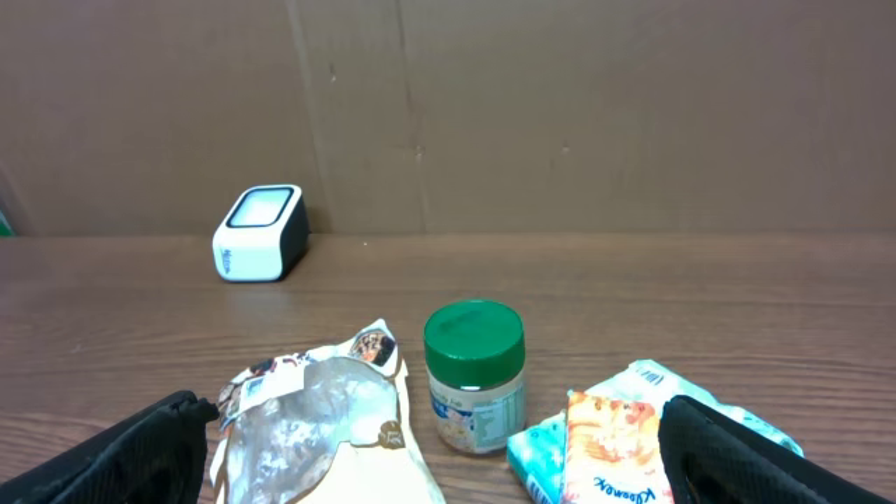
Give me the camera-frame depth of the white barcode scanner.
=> approximately 54 centimeters
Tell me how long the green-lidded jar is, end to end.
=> approximately 10 centimeters
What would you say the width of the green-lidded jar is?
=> approximately 6 centimeters
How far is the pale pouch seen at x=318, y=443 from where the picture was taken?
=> approximately 29 centimeters
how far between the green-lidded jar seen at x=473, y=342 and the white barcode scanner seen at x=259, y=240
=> approximately 36 centimeters
